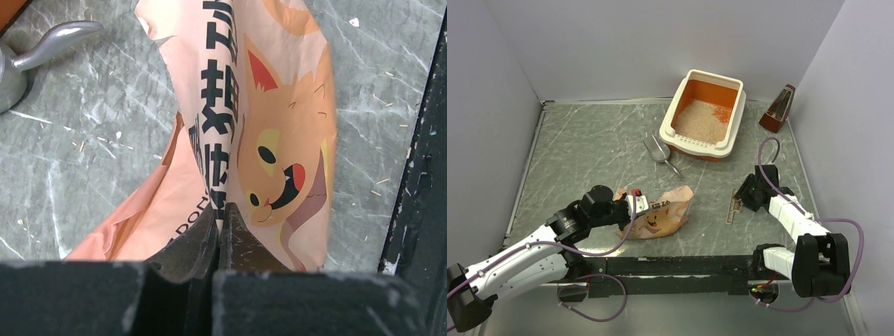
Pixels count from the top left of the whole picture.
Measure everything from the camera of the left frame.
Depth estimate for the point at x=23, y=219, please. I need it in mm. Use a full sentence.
The camera is separated from the point at x=23, y=219 by 320 millimeters.
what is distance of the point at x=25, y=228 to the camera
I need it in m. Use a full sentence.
The point at x=25, y=228 is at a depth of 0.318 meters.
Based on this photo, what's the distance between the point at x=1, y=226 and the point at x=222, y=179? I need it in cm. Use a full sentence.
From the point at x=1, y=226 to the point at x=222, y=179 it is 30.0 centimeters.
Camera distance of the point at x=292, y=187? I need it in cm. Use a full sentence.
Relative to the camera, the point at x=292, y=187 sits at a depth of 18.2 centimeters.
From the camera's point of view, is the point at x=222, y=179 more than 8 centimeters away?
yes
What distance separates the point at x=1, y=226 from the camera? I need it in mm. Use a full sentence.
The point at x=1, y=226 appears at a camera distance of 324 millimeters.
